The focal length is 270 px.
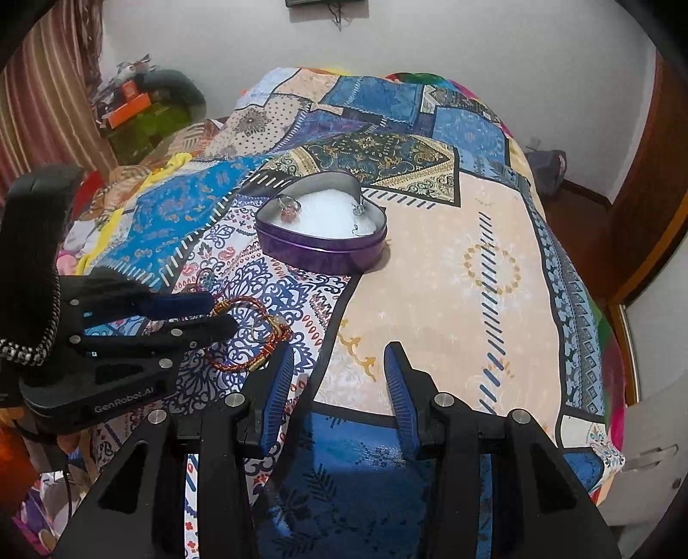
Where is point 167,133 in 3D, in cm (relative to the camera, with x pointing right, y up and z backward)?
(-104.5, 94.5, -122.2)

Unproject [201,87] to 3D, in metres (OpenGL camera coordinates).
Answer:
(-0.883, 1.296, -1.227)

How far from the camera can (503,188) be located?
0.880 ft

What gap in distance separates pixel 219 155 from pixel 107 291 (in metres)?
0.505

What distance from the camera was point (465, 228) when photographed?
225 mm

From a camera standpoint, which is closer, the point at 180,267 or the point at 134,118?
the point at 180,267

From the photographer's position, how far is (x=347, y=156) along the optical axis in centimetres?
29.7

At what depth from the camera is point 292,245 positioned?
0.615ft

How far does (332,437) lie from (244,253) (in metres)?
0.170

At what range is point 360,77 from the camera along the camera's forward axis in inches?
24.46

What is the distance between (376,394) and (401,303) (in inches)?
2.70

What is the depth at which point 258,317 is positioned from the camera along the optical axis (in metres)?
0.178

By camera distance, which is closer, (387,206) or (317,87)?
(387,206)

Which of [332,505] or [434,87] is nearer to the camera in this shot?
[332,505]

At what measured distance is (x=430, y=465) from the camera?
0.092m

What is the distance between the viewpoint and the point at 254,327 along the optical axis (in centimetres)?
17.4

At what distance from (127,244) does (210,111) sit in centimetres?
170.4
